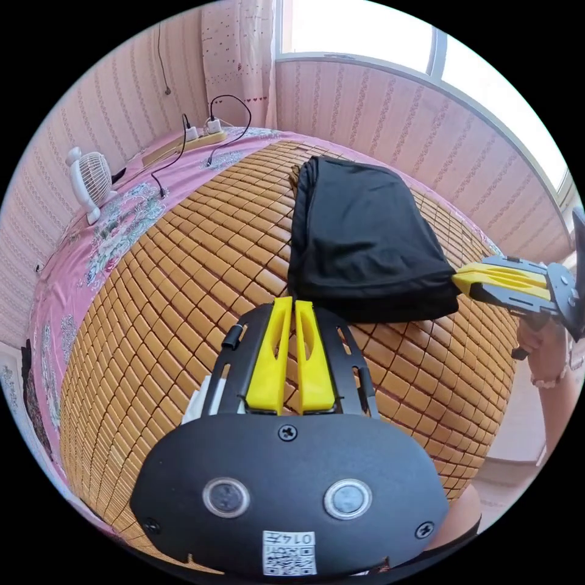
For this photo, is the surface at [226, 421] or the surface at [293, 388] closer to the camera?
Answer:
the surface at [226, 421]
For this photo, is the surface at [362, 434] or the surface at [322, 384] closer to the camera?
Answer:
the surface at [362, 434]
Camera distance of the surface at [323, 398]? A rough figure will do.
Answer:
roughly 60 millimetres
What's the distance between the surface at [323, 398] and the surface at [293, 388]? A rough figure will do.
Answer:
roughly 111 millimetres
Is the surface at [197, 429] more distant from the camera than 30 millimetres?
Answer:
yep
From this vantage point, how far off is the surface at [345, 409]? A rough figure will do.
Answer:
roughly 55 millimetres
